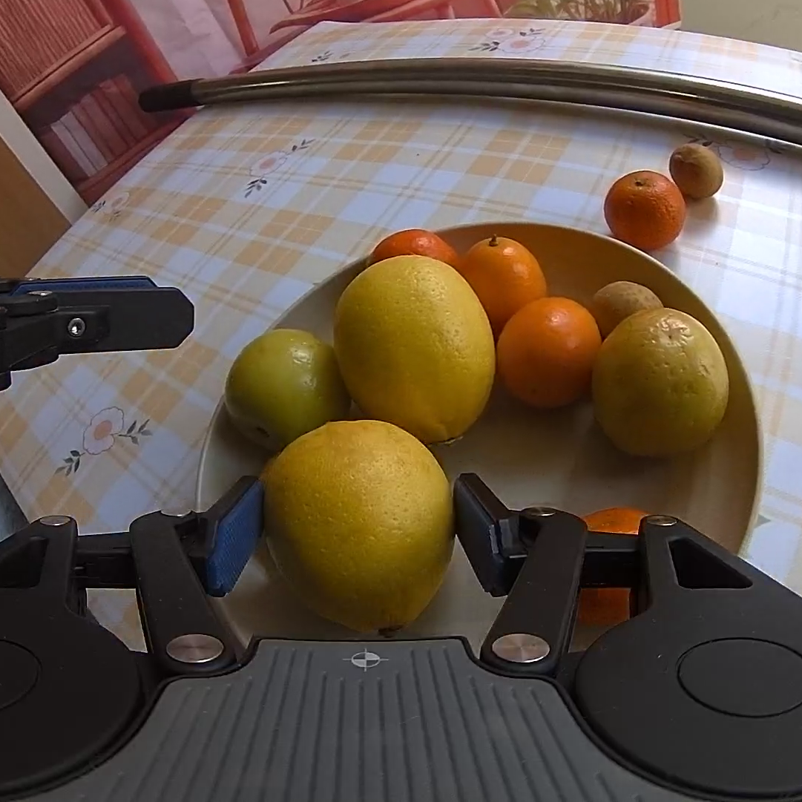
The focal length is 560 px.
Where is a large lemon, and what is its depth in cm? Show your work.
Location: (415, 348)
Opposite edges: (385, 259), (446, 440)
Size in pixels = sqrt((446 - 385)^2 + (440 - 259)^2) = 191 px
Physical size ≈ 6.3 cm
Depth = focal length * physical size / size in pixels = 560 * 6.3 / 191 = 18.5 cm
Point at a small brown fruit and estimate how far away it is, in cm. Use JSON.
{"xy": [695, 167], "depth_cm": 21.6}
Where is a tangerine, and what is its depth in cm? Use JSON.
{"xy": [645, 204], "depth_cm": 20.7}
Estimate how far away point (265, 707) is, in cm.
4.8
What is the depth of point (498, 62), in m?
0.325
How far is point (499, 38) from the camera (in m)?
0.416
